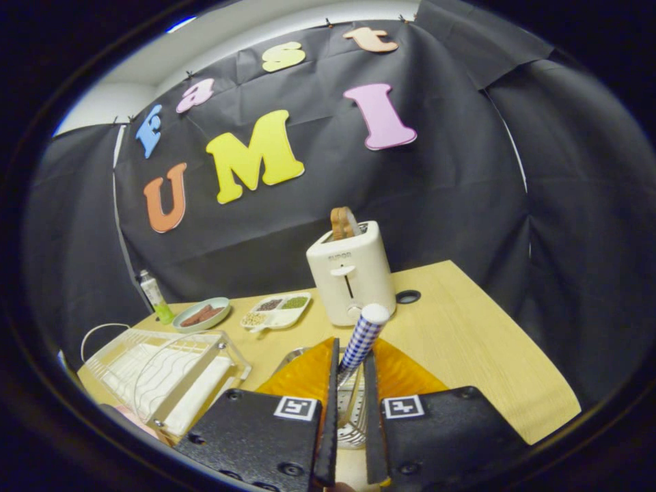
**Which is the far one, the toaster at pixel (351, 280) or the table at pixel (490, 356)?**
the toaster

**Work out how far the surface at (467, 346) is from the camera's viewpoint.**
0.218 meters

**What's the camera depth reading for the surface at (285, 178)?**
0.648 meters

